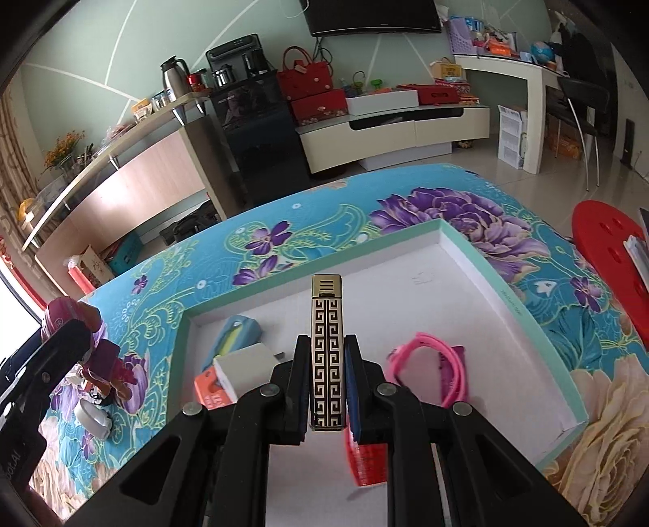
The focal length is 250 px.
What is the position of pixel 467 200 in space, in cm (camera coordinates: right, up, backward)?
(19.4, 10.5, -28.1)

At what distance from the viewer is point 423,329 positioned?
18.5 cm

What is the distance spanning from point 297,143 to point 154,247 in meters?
1.177

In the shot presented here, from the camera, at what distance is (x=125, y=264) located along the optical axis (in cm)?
127.8

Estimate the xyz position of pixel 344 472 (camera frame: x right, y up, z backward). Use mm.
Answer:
(14, -127, -127)

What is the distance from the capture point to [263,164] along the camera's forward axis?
3.658 ft

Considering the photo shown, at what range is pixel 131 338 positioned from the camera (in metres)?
0.269

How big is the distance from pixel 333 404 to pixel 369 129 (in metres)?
1.342

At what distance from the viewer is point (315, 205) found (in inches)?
13.68

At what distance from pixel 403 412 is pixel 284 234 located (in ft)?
0.935

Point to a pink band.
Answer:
(436,365)

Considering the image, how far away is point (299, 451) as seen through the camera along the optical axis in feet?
0.472

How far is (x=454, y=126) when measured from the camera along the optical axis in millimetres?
1174

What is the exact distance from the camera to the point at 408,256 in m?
0.243

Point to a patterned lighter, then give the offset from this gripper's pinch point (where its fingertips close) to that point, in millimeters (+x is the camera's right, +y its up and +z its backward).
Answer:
(327, 357), offset (1, 2, 23)

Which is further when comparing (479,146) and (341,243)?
(479,146)

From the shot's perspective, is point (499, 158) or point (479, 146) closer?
point (499, 158)

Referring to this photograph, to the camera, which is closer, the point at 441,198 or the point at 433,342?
the point at 433,342

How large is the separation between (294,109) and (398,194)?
3.817ft
